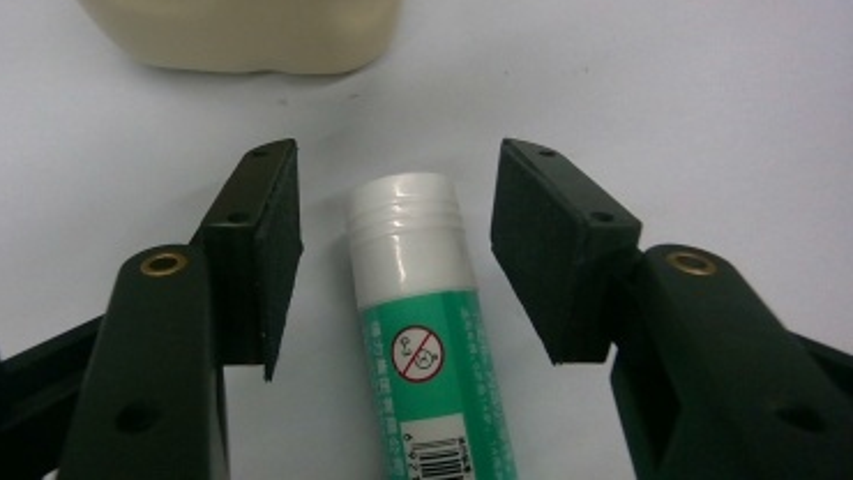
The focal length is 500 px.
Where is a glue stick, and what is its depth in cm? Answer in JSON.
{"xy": [434, 381], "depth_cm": 9.1}
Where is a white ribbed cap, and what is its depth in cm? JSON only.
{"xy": [409, 259], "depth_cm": 10.0}
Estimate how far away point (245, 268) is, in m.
0.076
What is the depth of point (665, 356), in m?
0.061
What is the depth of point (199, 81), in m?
0.146
